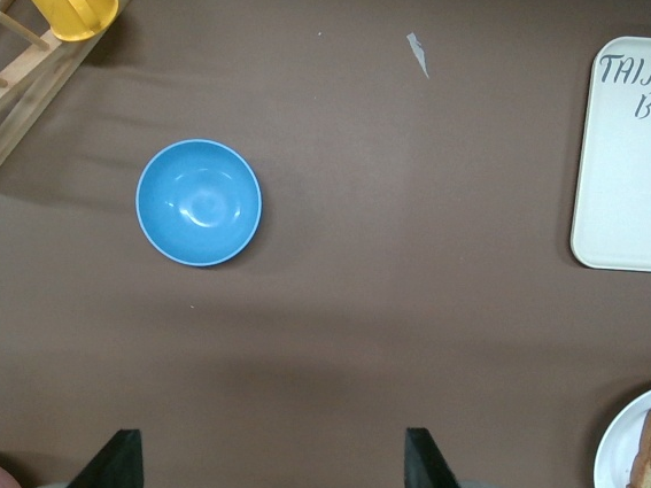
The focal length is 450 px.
Does the yellow cup lie on the left-hand or right-hand side of the gripper? Tell me briefly.
Left, judging by the image.
Before grasping the blue bowl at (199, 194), should you move the gripper right?
no
With 0.9 metres more along my pointing direction, would I still be short of the blue bowl?
no
Given the gripper's current pointing direction, how far ahead of the fingertips is the yellow cup? No need to be exact. Tell me briefly.
0.27 metres from the fingertips.
